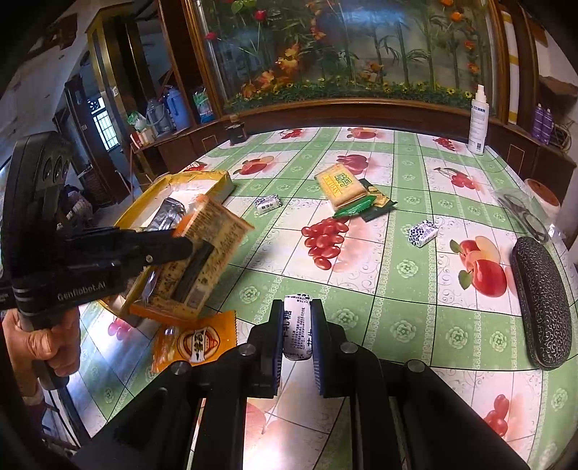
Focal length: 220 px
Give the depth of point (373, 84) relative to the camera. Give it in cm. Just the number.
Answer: 90.0
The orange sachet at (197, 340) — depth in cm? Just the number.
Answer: 18.8
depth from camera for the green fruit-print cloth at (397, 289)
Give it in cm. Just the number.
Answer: 19.0
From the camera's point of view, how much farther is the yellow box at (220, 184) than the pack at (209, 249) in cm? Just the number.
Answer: 15.8
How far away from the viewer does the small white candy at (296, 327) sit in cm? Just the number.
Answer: 10.4
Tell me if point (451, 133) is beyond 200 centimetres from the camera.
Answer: no
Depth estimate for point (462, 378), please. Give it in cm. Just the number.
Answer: 11.6
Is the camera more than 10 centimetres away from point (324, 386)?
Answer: no
